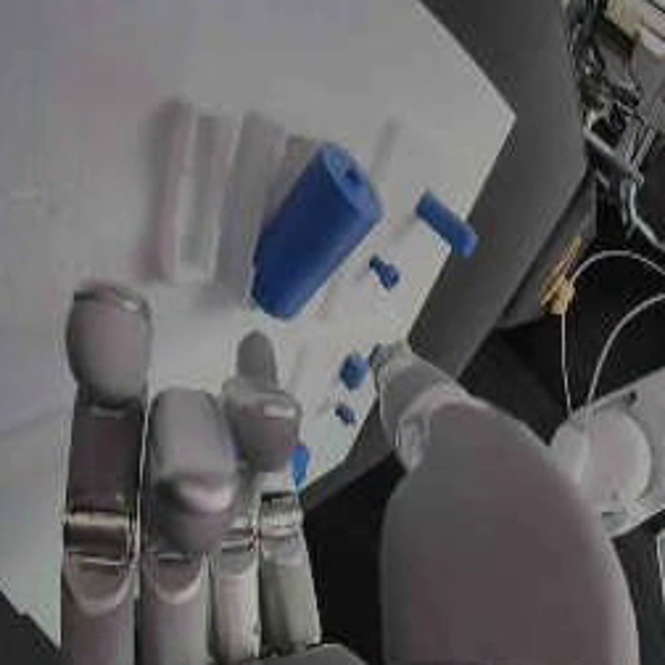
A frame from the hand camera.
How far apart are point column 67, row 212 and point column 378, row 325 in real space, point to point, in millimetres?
245 millimetres
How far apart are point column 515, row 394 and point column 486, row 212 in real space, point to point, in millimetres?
2031 millimetres
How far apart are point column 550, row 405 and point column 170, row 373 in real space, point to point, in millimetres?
2595 millimetres
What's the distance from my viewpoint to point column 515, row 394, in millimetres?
2071 millimetres
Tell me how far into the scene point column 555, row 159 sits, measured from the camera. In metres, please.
0.409 metres
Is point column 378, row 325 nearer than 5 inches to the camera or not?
no
